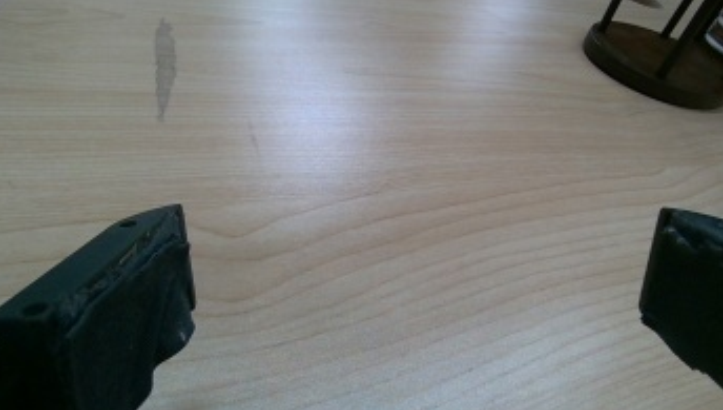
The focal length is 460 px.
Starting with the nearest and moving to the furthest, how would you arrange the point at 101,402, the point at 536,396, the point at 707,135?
the point at 101,402
the point at 536,396
the point at 707,135

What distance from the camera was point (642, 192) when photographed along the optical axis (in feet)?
0.713

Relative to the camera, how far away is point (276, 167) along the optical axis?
0.181 metres

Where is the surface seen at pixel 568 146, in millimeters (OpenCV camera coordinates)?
(108, -31, 235)

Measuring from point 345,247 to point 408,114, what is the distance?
9.5 cm

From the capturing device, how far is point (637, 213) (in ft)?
0.668

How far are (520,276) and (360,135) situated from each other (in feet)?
0.302

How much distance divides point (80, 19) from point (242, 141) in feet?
0.402

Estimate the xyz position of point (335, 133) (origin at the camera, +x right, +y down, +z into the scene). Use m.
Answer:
(-0.012, -0.032, 0.204)

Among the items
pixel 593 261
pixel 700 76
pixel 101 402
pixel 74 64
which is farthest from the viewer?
pixel 700 76

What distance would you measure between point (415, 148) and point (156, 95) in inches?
4.54

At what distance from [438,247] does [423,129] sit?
75 millimetres

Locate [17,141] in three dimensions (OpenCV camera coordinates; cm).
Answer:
(-12.4, -2.3, 16.6)

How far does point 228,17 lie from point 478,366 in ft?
0.758

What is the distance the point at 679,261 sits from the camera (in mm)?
77

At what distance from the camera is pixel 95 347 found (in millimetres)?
61

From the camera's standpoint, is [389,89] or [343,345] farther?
[389,89]

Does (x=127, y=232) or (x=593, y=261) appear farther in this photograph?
(x=593, y=261)

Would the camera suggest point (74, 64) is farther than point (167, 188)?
Yes

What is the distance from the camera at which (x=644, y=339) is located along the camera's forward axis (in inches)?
5.99

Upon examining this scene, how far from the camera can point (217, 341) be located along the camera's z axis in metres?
0.125

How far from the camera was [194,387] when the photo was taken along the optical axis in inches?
4.54

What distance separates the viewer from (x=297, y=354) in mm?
127
